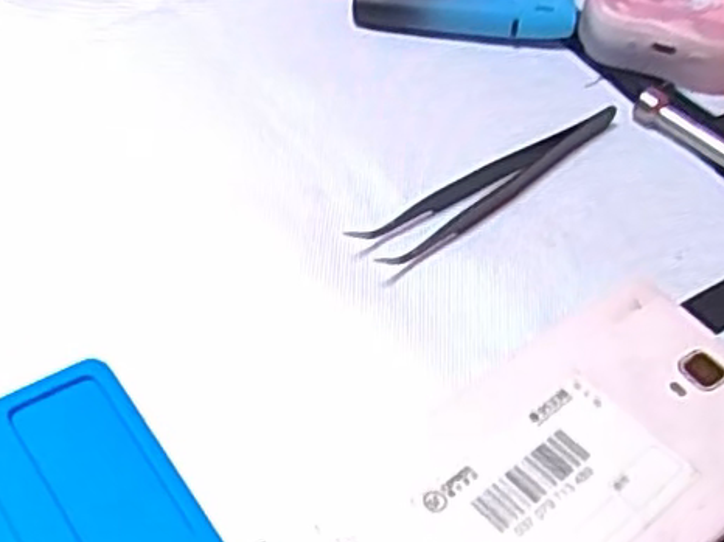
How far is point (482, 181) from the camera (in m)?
0.322
